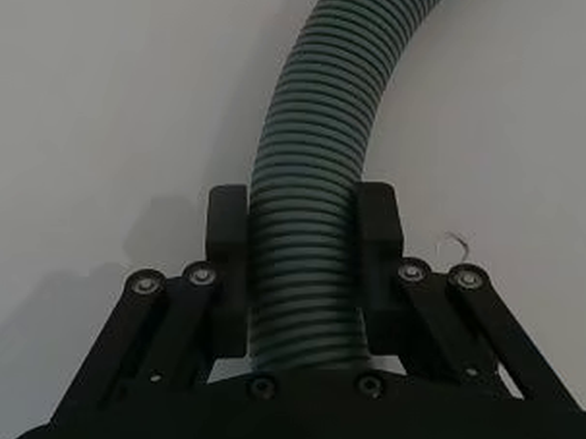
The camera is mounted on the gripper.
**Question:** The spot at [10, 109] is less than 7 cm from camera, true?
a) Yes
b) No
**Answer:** b

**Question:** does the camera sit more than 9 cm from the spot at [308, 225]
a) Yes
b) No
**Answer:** a

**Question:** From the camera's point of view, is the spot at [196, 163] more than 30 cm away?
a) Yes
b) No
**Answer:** b

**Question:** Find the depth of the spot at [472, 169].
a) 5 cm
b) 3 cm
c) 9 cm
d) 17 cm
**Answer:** d

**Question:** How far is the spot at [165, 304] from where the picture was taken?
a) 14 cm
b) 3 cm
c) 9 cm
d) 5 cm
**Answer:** a

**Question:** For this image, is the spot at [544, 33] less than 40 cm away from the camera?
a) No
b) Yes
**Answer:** b

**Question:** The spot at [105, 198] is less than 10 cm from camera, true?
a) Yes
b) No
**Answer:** b

